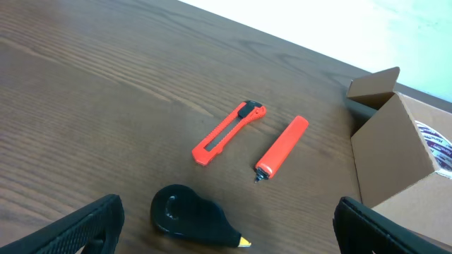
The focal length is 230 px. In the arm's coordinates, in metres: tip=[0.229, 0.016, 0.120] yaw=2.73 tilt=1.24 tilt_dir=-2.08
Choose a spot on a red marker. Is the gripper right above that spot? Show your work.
Red marker: at (270, 161)
Spot straight below the gripper: below the image
Gap right in the image ≈ 0.079 m
Gap up in the image ≈ 0.109 m
Image right, in the arm's axes = (cos(yaw), sin(yaw)) = (cos(2.73), sin(2.73)) = (-0.916, 0.400)
Image up, in the arm's axes = (-sin(yaw), cos(yaw)) = (-0.400, -0.916)
Move = gap right × image right + gap up × image up = 0.079 × (-0.916, 0.400) + 0.109 × (-0.400, -0.916) = (-0.116, -0.068) m
Goal = tip + move = (0.229, 0.016) + (-0.116, -0.068) = (0.113, -0.052) m
Distance to move = √((-0.116)² + (-0.068)²) = 0.134 m
Lined up (within 0.02 m)? 0.134 ≥ 0.02, so no
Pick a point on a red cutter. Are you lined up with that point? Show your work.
Red cutter: at (250, 111)
Spot straight below the gripper: below the image
Gap right in the image ≈ 0.064 m
Gap up in the image ≈ 0.200 m
Image right, in the arm's axes = (cos(yaw), sin(yaw)) = (cos(2.73), sin(2.73)) = (-0.916, 0.400)
Image up, in the arm's axes = (-sin(yaw), cos(yaw)) = (-0.400, -0.916)
Move = gap right × image right + gap up × image up = 0.064 × (-0.916, 0.400) + 0.200 × (-0.400, -0.916) = (-0.139, -0.158) m
Goal = tip + move = (0.229, 0.016) + (-0.139, -0.158) = (0.090, -0.142) m
Distance to move = √((-0.139)² + (-0.158)²) = 0.210 m
Lined up (within 0.02 m)? 0.210 ≥ 0.02, so no
